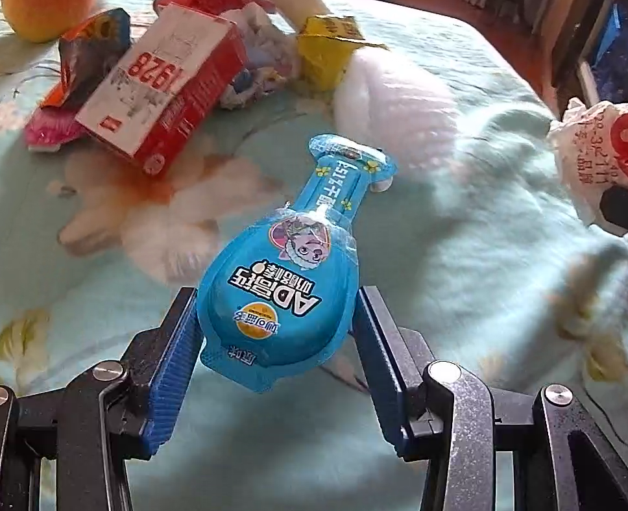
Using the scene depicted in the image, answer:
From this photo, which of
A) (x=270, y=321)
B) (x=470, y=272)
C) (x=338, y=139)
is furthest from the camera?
(x=470, y=272)

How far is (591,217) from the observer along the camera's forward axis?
0.18m

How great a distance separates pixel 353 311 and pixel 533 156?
219 mm

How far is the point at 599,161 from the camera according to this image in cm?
16.2

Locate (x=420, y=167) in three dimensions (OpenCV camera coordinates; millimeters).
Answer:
(55, -43, 195)

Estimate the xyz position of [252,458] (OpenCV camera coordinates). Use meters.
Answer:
(-0.019, 0.070, 0.124)

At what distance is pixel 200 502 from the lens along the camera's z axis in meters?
0.11

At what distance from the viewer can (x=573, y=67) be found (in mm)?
1051

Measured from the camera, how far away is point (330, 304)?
0.11 m

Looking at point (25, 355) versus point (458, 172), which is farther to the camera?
point (458, 172)

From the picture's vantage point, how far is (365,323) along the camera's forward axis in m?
0.11

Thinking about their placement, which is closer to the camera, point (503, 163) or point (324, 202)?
point (324, 202)

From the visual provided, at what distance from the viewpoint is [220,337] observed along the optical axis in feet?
0.35

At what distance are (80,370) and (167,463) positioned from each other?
0.05 metres

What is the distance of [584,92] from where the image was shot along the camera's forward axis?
878 mm

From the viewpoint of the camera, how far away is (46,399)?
0.228ft

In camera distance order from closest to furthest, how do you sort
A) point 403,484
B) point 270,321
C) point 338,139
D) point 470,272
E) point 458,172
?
point 270,321, point 403,484, point 338,139, point 470,272, point 458,172

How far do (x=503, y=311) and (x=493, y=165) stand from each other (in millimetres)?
103

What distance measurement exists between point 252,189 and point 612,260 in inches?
8.64

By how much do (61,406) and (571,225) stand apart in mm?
266

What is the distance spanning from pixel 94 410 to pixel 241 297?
0.05 meters

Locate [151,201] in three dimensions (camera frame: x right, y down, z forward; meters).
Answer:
(-0.077, -0.024, 0.179)

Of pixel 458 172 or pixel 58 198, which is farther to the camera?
pixel 458 172
